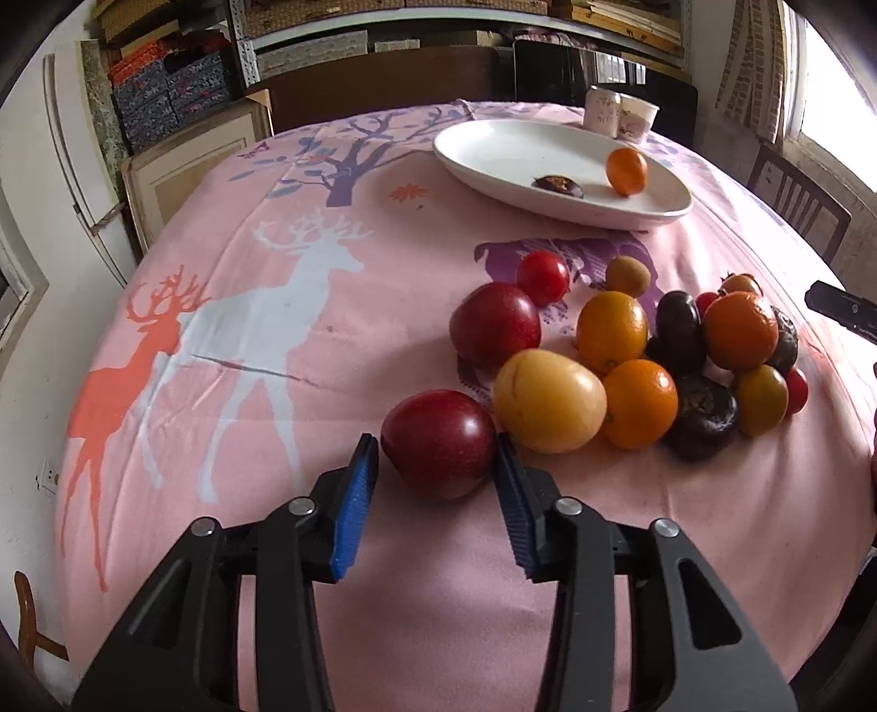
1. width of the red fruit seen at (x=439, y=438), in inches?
roughly 1.4 in
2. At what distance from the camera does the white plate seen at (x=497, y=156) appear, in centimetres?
Somewhere near 30.2 cm.
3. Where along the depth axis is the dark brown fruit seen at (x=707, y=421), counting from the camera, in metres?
The dark brown fruit seen at (x=707, y=421) sits about 0.108 m away.
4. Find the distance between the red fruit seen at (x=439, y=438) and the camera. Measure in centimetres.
The camera is 10.1 cm from the red fruit seen at (x=439, y=438).
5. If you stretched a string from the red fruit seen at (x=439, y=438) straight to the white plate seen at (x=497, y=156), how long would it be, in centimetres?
About 31.8 cm apart.
